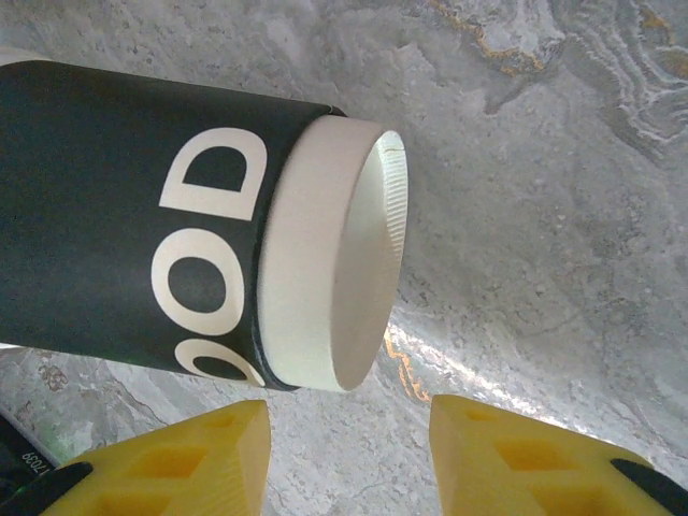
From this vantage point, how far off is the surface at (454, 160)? roughly 11.5 cm
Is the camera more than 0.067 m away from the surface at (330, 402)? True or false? true
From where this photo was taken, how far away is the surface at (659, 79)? roughly 9.3 cm
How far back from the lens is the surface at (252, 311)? roughly 7.5 cm
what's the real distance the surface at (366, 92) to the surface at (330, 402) roughly 10.4 cm
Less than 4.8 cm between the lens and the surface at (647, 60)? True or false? false
